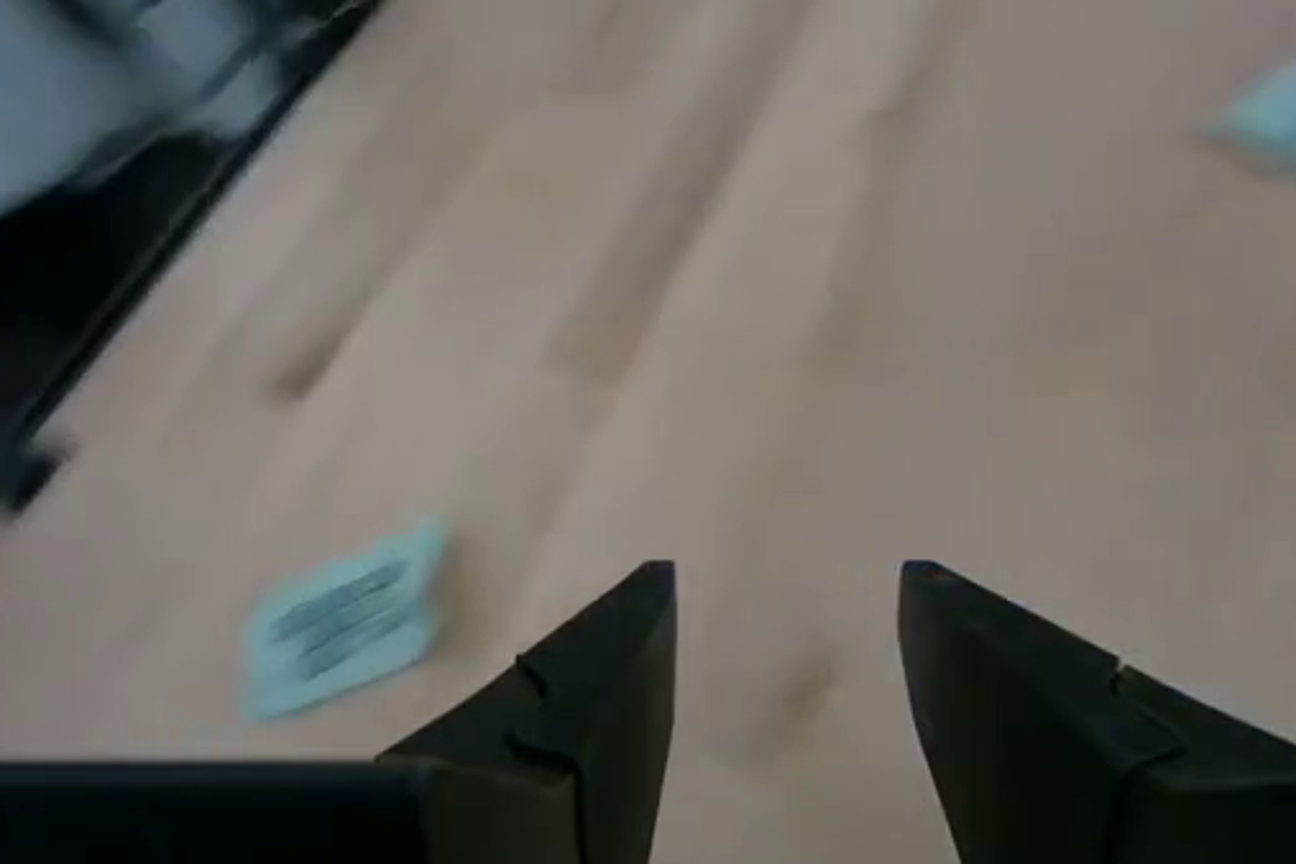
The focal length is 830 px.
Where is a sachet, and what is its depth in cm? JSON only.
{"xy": [343, 614], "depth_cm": 20.5}
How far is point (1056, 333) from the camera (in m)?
0.200
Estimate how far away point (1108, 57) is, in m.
0.240
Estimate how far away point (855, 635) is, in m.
0.175
